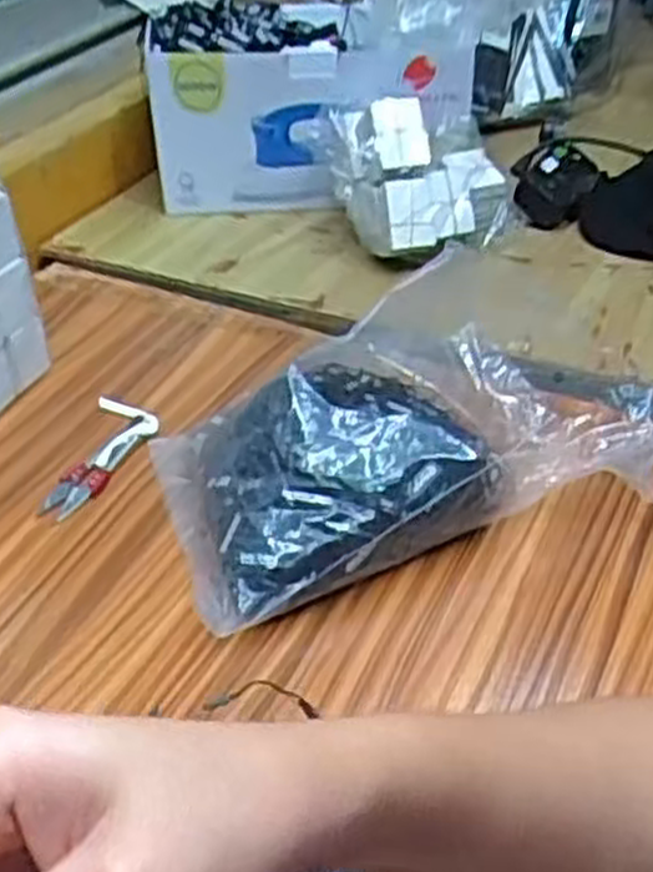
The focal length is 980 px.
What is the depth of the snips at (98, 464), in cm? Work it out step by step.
Edge pixels: (125, 402), (61, 520)
Actual span ≈ 8.6 cm
Apparent span = √((125 - 61)² + (520 - 402)²) = 134 px
Depth = focal length × actual span / apparent span = 980 × 8.6 / 134 = 62.9 cm
